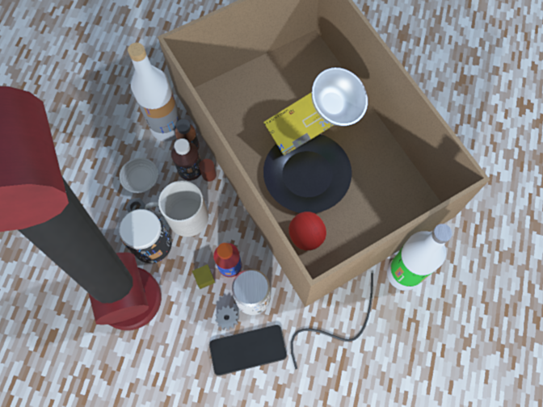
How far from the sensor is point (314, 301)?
116.1 cm

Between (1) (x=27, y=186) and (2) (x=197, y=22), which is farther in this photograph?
(2) (x=197, y=22)

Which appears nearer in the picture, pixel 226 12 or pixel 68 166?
pixel 226 12

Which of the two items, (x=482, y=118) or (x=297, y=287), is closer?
(x=297, y=287)

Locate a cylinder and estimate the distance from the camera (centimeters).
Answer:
(208, 169), 121.5 centimeters

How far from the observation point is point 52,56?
4.532 ft

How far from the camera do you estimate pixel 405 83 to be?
3.664 feet

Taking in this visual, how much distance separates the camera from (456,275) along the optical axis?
1.178 m

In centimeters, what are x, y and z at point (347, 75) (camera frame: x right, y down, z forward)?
(16.5, -27.9, 118.7)

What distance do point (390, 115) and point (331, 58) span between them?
236mm

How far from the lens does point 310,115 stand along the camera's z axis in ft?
4.005

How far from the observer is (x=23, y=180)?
0.500 m

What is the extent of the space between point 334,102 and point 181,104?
1.243 feet

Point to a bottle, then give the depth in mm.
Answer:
(418,258), 979 mm

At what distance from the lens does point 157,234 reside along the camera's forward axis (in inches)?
43.07

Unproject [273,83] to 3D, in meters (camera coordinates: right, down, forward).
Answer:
(0.006, -0.294, 1.346)

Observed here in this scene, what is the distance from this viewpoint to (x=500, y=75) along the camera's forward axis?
1353mm

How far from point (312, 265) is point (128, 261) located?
0.384 meters

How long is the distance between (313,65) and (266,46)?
12.4cm

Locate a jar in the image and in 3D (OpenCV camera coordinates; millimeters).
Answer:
[145, 236], at (-246, 64, 1092)
